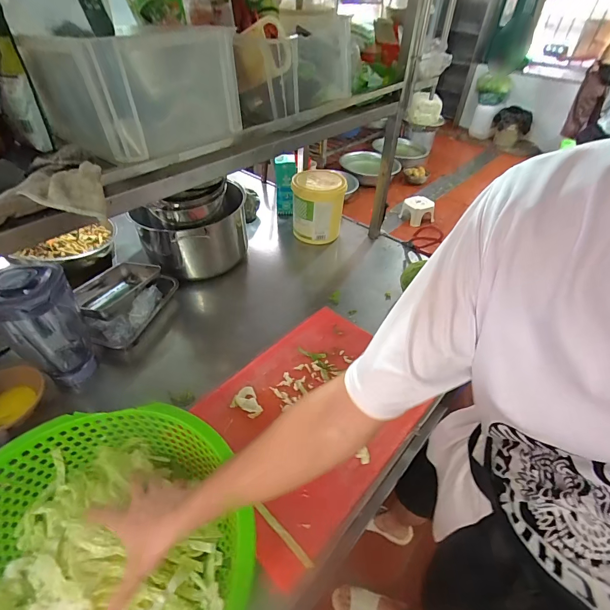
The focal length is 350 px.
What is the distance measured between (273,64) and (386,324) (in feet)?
2.072

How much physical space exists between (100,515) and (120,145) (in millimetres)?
526

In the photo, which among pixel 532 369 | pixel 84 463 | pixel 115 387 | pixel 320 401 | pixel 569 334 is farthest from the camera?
pixel 115 387

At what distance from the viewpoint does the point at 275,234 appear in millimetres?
1319

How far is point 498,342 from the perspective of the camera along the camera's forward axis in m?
0.273

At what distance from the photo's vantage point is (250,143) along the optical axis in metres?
0.675

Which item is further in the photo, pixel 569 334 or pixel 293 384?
pixel 293 384

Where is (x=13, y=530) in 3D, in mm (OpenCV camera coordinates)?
(-461, 356, 550)

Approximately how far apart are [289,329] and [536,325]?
2.383 ft

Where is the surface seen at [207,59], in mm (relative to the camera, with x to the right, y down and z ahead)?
(-157, -394, 559)

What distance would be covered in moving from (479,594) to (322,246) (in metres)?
1.011

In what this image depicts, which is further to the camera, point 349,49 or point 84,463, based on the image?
point 349,49

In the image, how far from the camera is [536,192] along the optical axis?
0.762ft

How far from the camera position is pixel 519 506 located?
38.2 centimetres

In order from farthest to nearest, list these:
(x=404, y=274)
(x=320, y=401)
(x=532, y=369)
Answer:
(x=404, y=274)
(x=320, y=401)
(x=532, y=369)

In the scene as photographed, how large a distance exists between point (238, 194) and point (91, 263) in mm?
473

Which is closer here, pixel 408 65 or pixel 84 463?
pixel 84 463

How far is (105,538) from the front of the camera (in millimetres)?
481

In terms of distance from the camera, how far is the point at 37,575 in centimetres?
47.8

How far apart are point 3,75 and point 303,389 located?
76.0cm

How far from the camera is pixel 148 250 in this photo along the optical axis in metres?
1.129

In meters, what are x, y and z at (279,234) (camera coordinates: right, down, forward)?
(-0.095, -0.268, 1.317)

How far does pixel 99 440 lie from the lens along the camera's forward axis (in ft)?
1.965
